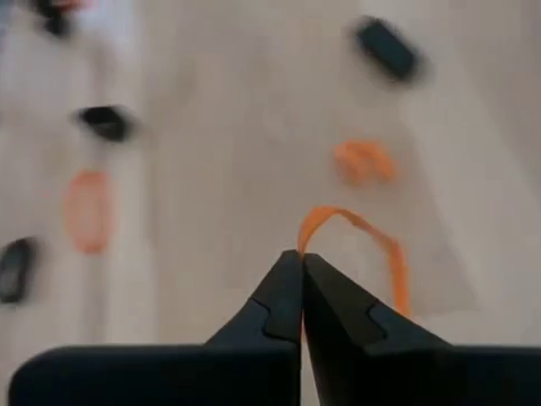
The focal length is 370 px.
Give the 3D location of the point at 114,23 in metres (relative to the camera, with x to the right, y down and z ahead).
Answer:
(-0.165, -0.190, 0.386)

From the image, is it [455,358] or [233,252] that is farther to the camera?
[233,252]

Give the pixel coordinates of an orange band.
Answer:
[395, 257]

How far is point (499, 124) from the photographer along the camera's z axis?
213mm

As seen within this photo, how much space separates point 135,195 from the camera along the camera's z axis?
0.289 meters

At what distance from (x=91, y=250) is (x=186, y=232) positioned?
85 mm

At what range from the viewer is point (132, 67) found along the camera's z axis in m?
0.349

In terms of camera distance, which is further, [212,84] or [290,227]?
[212,84]

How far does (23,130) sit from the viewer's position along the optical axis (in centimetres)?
37.5

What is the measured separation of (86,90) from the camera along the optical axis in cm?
36.0

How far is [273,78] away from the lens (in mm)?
284

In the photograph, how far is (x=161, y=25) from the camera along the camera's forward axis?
14.03 inches

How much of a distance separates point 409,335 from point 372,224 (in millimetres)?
162

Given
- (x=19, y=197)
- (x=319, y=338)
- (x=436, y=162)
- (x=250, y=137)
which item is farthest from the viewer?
(x=19, y=197)

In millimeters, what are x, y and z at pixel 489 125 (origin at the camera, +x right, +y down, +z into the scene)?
(129, -46, 215)

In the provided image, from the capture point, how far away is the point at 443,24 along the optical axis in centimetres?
25.0

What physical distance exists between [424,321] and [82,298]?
0.236 m

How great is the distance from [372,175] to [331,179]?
0.084ft
